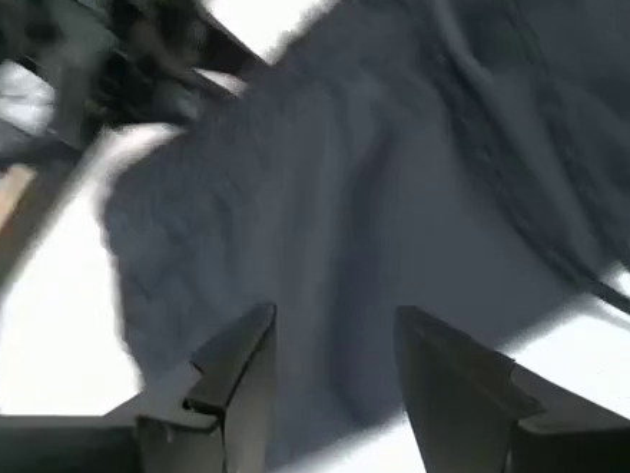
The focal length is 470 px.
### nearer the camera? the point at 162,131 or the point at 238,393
The point at 238,393.

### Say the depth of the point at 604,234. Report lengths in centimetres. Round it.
20cm.

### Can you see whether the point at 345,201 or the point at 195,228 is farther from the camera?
The point at 195,228.

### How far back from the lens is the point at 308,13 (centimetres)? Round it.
35cm.

